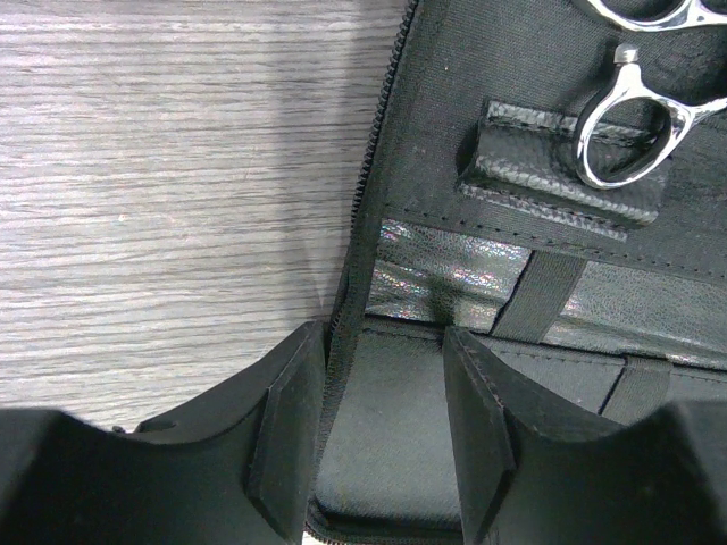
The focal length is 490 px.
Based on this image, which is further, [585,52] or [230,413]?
[585,52]

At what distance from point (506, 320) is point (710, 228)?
0.216ft

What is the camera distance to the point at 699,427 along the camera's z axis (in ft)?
0.107

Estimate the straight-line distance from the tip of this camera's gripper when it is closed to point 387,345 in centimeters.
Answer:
0.5

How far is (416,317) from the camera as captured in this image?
0.149 meters

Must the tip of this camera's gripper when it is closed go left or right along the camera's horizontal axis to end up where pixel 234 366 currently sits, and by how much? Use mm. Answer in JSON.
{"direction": "left", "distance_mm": 45}

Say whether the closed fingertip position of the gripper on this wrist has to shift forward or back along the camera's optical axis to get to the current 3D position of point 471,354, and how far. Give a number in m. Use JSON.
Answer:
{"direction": "back", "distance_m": 0.038}

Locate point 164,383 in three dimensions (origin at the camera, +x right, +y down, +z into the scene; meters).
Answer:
(-0.062, 0.034, 0.156)

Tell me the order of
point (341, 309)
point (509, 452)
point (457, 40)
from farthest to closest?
1. point (341, 309)
2. point (457, 40)
3. point (509, 452)

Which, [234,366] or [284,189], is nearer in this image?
[284,189]

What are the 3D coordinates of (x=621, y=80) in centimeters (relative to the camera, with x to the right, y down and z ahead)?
(6.2, -4.6, 11.3)

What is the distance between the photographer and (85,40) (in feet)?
0.359

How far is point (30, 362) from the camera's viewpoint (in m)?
0.148

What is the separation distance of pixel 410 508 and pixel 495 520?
121 mm

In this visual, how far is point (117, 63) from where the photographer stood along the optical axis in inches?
4.41

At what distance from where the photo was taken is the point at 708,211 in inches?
5.35

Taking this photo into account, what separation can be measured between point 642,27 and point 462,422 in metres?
0.099

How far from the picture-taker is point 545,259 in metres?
0.140

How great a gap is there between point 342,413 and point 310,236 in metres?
0.062

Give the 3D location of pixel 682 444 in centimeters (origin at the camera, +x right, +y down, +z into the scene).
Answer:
(2.2, 1.2, 3.2)

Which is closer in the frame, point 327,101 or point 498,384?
point 498,384

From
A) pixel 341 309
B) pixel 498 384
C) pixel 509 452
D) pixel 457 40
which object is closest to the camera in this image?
pixel 509 452

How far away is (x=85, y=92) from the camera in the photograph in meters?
0.114

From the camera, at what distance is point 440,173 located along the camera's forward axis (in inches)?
4.98

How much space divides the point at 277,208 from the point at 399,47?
0.050 meters

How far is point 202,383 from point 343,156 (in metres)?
0.085

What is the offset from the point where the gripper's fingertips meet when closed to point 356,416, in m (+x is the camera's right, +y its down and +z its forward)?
(-0.008, 0.029, 0.013)
